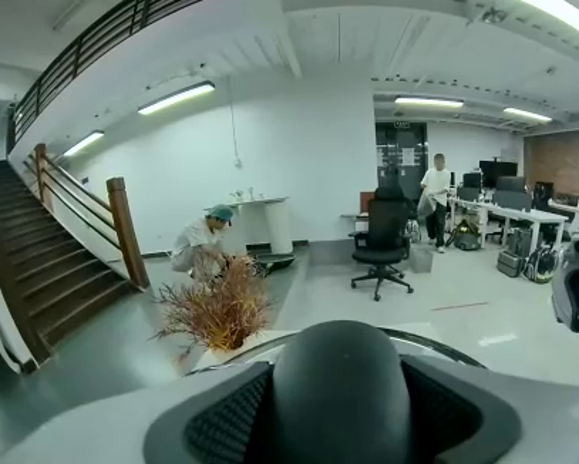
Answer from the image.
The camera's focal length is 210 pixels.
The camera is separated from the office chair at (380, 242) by 7.6 ft.
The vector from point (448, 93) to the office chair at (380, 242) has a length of 10.3 ft.
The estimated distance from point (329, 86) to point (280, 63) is 2.4 ft.
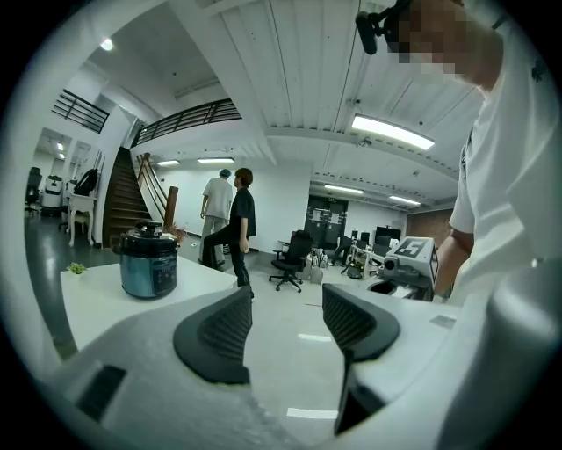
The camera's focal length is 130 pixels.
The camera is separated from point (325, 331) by 4.1 ft.
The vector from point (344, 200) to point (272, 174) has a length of 10.2 ft.
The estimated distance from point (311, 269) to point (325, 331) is 5.6 ft.
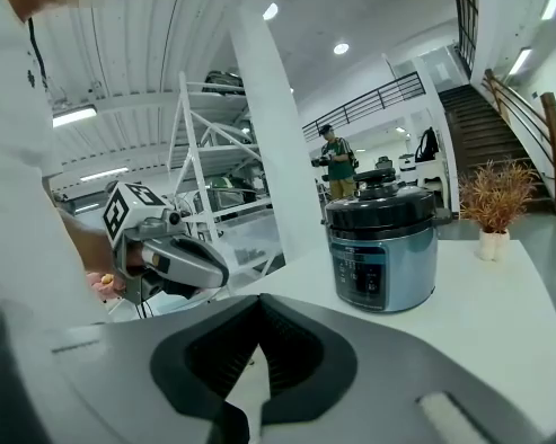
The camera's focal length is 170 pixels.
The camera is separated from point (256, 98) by 3.3 ft.
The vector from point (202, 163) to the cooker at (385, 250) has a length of 4.5 ft.
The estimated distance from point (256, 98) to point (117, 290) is 4.2 ft.
